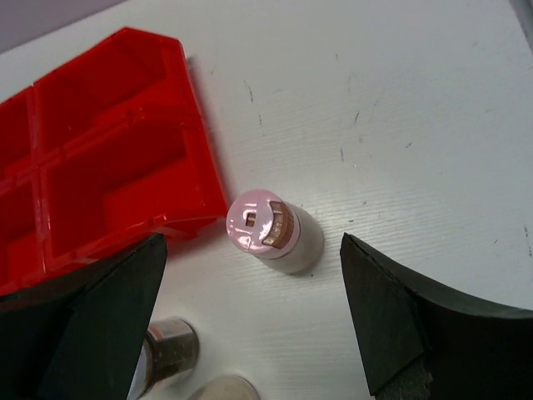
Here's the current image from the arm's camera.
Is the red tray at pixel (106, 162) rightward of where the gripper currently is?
no

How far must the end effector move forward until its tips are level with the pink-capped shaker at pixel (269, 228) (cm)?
Close to 4.7 centimeters.

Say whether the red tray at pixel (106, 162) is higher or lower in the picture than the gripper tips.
In the picture, the red tray at pixel (106, 162) appears higher than the gripper tips.

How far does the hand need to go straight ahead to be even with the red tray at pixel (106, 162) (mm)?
About 186 millimeters, forward only.

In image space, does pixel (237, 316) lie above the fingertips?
No.

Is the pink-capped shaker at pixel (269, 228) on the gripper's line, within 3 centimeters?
no

